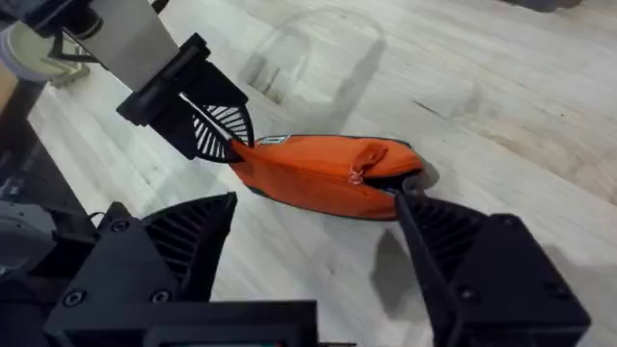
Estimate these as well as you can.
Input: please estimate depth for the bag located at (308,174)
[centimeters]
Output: Around 33.5 centimeters.
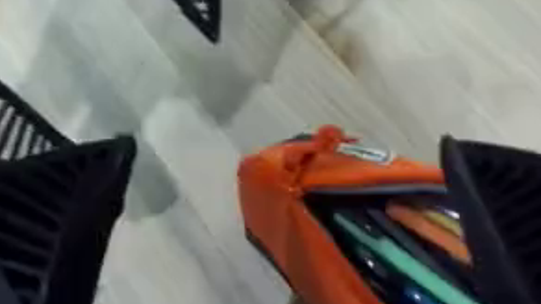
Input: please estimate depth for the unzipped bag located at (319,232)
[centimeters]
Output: Around 33.7 centimeters.
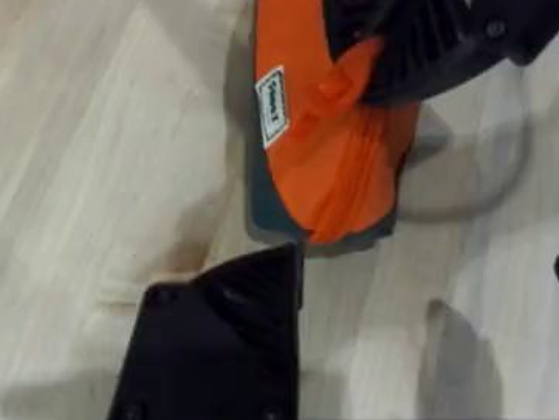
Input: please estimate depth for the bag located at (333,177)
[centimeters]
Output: Around 23.7 centimeters.
